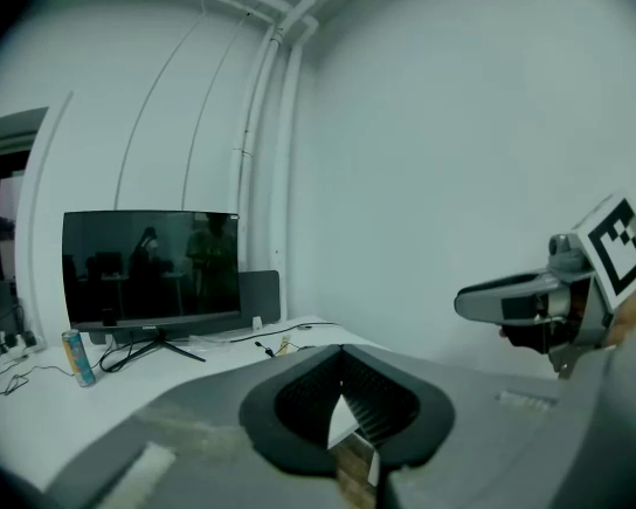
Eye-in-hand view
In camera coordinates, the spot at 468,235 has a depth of 42.4 centimeters.
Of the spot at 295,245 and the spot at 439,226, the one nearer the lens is the spot at 439,226.
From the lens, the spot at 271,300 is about 75.0 centimeters away.
